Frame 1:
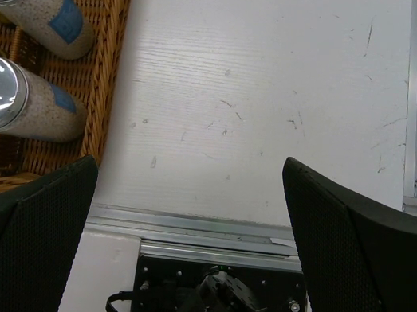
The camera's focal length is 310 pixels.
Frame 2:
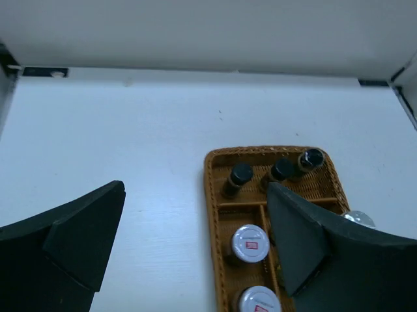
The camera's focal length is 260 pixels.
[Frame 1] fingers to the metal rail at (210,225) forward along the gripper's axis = 7 cm
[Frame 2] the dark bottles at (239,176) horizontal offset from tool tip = 7 cm right
